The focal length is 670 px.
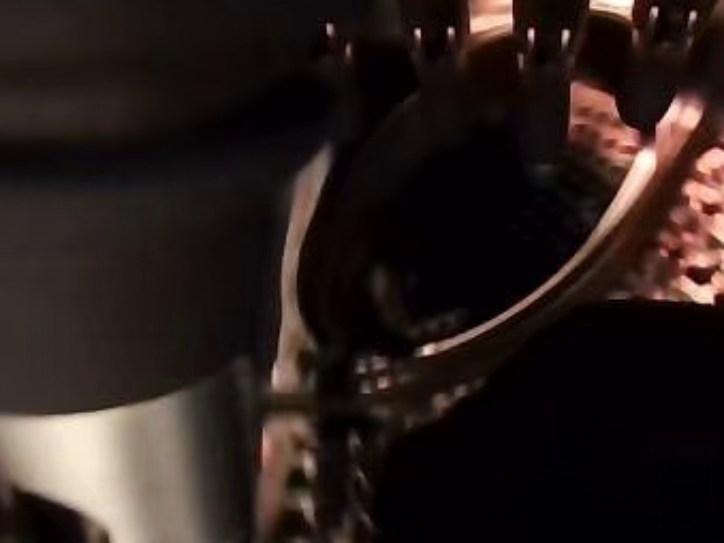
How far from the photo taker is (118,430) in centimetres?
7.3

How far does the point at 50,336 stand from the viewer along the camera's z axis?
0.07 meters

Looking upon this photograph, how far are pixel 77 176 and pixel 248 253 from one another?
0.02 meters

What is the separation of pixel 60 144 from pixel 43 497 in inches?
1.72

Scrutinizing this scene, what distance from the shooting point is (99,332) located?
6.6cm

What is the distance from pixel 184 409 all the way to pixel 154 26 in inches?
1.58

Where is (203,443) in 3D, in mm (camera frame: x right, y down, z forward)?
(-17, 19, 78)

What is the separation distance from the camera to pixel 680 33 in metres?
0.12

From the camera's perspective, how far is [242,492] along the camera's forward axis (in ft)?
0.28

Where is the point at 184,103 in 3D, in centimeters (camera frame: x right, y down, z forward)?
(-1.3, -1.3, 5.5)

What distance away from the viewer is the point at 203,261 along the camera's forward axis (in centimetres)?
6.5

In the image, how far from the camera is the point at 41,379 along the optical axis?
6.8 centimetres

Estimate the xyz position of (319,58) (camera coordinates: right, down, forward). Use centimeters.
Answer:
(-0.4, -1.9, 6.4)

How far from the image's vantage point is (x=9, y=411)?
2.82 inches

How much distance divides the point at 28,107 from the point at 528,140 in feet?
0.43

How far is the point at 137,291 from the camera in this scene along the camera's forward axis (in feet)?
0.21
